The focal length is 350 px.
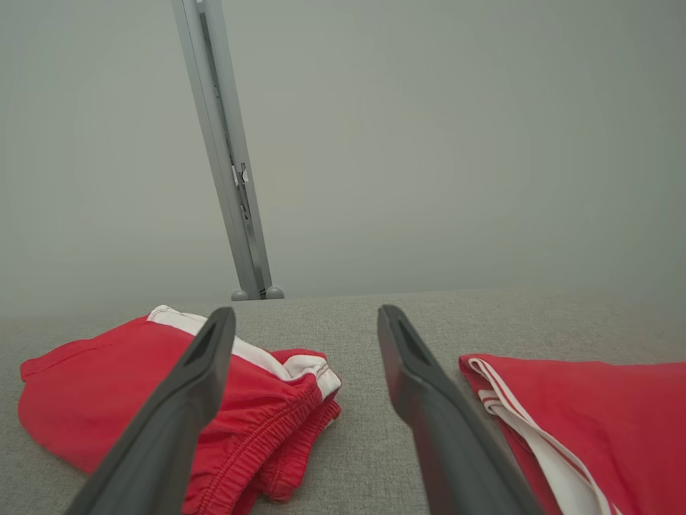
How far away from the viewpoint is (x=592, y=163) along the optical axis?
0.644 meters

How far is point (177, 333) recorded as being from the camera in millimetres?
330

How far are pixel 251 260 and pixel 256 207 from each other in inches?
4.64

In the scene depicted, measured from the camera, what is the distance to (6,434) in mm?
244

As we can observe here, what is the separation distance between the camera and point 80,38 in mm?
585

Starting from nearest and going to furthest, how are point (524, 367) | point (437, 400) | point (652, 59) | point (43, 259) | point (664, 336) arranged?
point (437, 400)
point (524, 367)
point (664, 336)
point (652, 59)
point (43, 259)

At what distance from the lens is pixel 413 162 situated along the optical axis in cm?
65.9

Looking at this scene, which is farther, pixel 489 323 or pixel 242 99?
pixel 242 99

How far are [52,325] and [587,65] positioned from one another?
2.891 ft

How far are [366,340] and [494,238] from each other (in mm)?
456

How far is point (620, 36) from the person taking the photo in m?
0.572

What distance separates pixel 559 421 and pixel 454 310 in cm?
18.9

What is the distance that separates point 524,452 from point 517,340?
0.139 meters

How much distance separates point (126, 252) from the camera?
0.741 metres

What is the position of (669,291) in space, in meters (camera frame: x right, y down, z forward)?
(0.629, 0.067, 0.723)

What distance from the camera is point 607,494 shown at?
0.174m

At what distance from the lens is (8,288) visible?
31.09 inches

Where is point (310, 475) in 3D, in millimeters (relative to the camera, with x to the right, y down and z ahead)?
(-20, 140, 214)

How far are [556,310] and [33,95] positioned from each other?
0.927 meters

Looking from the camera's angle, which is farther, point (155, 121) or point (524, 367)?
point (155, 121)

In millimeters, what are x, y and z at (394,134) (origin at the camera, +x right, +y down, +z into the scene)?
(87, -213, 644)

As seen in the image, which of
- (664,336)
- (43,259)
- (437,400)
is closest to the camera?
(437,400)
